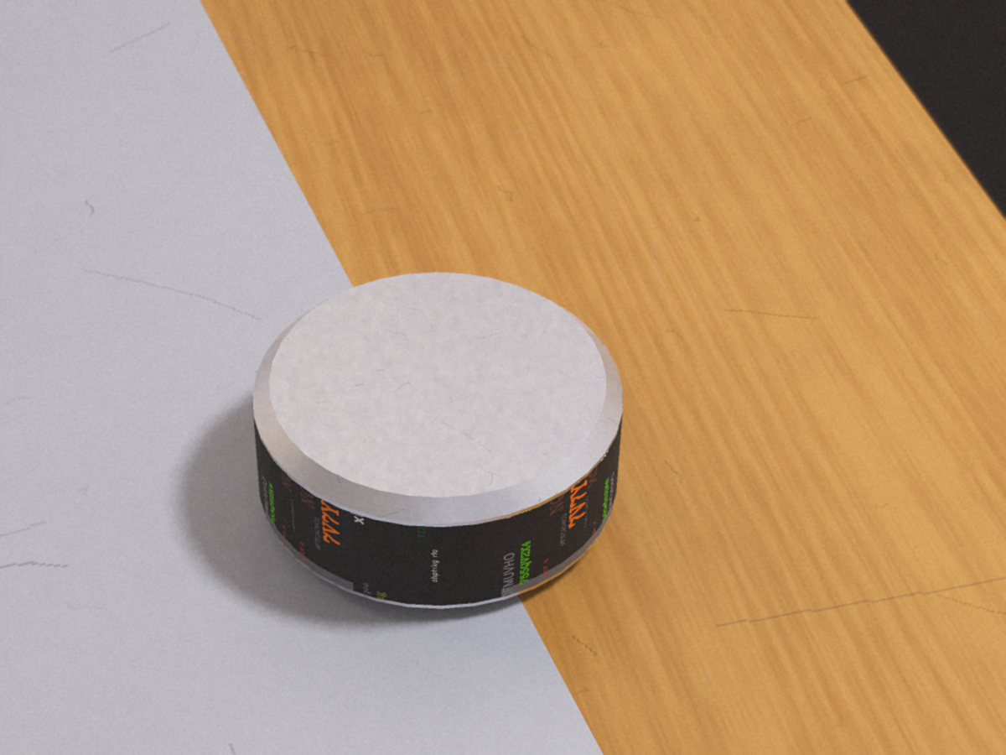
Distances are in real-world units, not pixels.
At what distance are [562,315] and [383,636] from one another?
8.8 centimetres

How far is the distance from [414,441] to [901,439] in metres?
0.13

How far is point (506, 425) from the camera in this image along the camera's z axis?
1.567ft

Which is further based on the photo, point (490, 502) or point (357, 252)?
point (357, 252)

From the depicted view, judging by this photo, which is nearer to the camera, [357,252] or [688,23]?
[357,252]

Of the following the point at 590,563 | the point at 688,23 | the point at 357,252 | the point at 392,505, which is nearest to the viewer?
the point at 392,505

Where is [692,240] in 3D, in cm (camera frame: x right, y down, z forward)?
(5.2, -3.8, 58.6)

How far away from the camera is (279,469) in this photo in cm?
47.4

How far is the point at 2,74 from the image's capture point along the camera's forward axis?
2.098 feet

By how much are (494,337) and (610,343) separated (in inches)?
2.41

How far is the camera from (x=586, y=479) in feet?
1.55

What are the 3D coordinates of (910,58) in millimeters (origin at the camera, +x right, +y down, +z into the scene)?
(421, -329, 2209)

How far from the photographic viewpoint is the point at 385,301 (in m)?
0.51

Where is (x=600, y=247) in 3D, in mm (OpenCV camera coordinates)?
(27, -36, 583)

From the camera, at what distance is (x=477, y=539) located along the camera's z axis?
0.47 metres

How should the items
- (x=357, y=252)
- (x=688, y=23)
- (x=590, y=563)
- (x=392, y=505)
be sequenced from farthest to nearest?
(x=688, y=23) > (x=357, y=252) > (x=590, y=563) > (x=392, y=505)

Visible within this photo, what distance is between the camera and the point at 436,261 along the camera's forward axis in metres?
0.58

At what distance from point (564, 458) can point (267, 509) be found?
72mm

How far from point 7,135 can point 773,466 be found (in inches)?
9.72

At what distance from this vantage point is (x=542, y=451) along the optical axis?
1.547 feet

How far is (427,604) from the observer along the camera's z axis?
1.565ft

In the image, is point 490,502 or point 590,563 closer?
point 490,502
